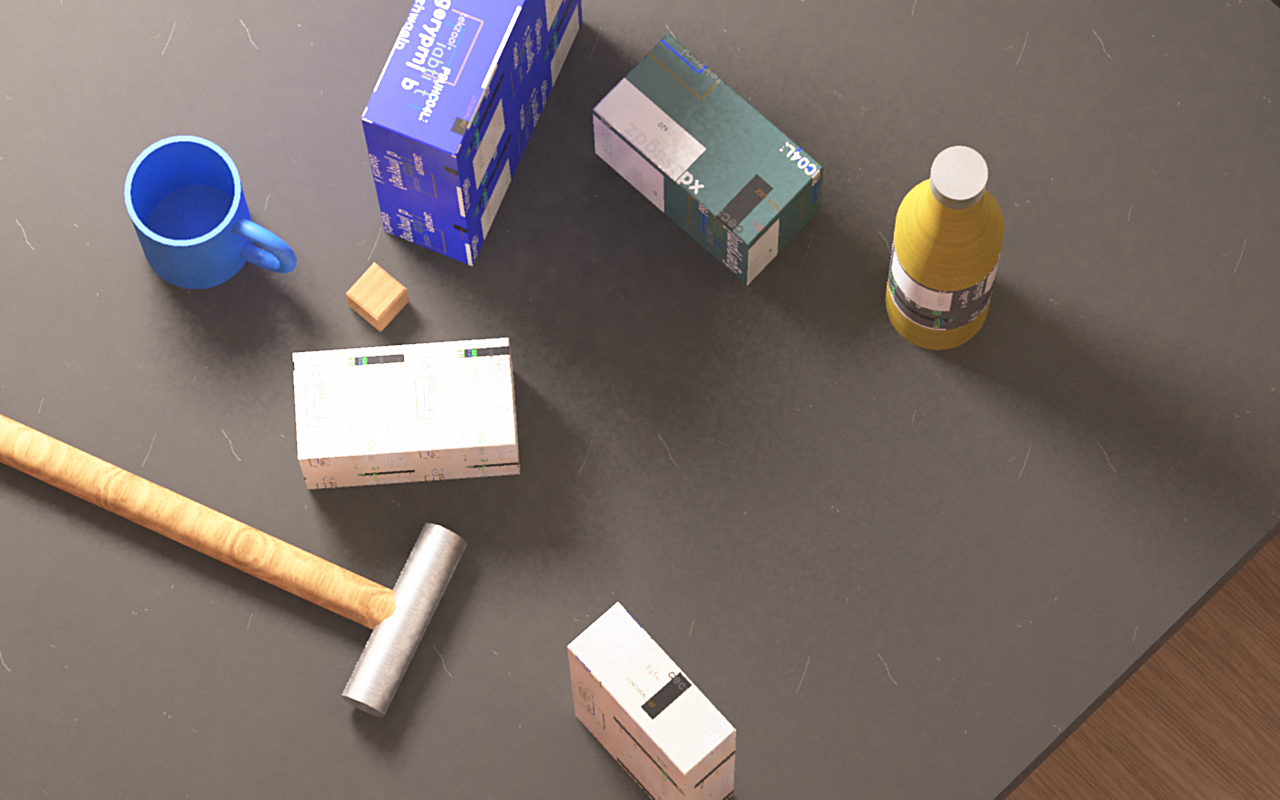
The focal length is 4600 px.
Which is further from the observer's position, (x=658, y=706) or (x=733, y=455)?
(x=733, y=455)

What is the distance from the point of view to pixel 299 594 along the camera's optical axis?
8.561ft

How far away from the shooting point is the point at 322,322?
105.10 inches

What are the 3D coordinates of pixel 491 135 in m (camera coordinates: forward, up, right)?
(2.570, 0.148, -0.083)

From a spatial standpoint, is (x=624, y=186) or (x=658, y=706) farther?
(x=624, y=186)

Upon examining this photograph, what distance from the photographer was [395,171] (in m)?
2.561

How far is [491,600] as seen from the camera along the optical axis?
8.606 feet

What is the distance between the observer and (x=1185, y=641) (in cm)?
354.5

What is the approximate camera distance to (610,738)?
2.552 m

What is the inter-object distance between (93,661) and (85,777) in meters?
0.067

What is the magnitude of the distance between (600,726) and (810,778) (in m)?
0.129

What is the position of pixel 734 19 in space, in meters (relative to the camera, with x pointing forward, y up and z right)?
(2.718, 0.225, 0.056)

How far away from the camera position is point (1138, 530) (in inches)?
103.56

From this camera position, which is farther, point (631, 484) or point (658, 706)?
point (631, 484)

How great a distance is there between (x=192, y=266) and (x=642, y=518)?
0.295 meters

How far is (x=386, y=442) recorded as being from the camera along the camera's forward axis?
2582 millimetres

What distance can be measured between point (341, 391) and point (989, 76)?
433mm
